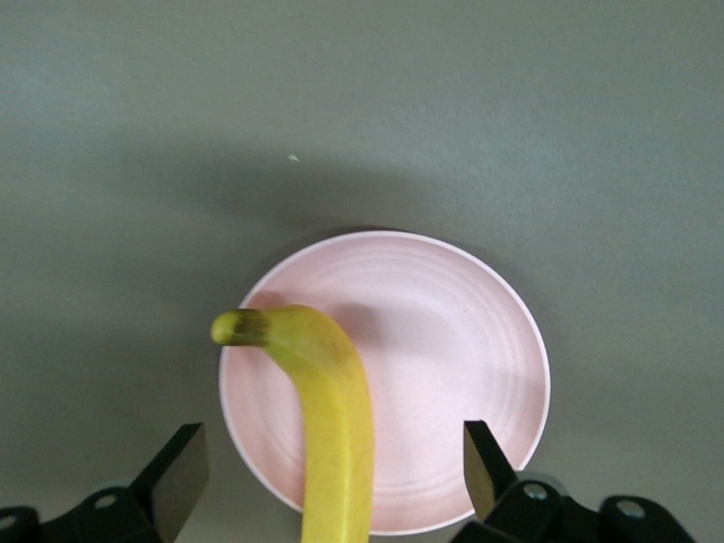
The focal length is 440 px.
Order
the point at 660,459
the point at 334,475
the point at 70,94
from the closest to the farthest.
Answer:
the point at 334,475, the point at 70,94, the point at 660,459

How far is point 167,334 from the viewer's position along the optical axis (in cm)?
28.9

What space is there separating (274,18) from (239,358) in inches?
7.91

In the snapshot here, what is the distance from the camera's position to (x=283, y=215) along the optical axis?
270 mm

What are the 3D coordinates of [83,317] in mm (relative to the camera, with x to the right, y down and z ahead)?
(-188, 29, 290)

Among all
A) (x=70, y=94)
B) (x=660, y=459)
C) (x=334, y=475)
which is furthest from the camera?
(x=660, y=459)

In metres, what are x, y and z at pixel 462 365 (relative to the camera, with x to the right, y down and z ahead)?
(0.060, 0.058, 0.272)

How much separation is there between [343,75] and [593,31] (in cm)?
14.1

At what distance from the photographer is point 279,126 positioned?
10.20 inches

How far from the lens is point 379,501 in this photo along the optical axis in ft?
0.951

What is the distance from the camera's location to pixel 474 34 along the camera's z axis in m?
0.244

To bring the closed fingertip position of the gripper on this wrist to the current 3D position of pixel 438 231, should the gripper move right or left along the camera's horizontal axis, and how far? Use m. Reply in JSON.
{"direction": "right", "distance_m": 0.055}

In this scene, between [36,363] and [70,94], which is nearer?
[70,94]

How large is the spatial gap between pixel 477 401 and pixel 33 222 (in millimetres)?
306

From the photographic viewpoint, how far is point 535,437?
262mm

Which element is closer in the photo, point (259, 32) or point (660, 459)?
point (259, 32)

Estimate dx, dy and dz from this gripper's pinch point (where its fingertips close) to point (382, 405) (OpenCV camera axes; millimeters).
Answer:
(22, 25, 118)

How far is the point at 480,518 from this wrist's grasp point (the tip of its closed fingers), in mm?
58

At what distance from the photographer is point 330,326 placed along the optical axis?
242 millimetres

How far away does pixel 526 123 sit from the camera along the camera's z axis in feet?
0.824

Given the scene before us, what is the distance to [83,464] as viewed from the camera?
0.313m

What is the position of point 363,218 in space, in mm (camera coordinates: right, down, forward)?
(-1, -33, 267)

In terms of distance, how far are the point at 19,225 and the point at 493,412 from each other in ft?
1.069

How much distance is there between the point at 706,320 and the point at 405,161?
0.688ft

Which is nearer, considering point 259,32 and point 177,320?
point 259,32

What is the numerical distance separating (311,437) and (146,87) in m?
0.226

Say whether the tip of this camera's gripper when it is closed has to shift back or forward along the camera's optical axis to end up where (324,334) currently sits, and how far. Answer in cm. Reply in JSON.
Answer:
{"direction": "forward", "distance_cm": 7.1}
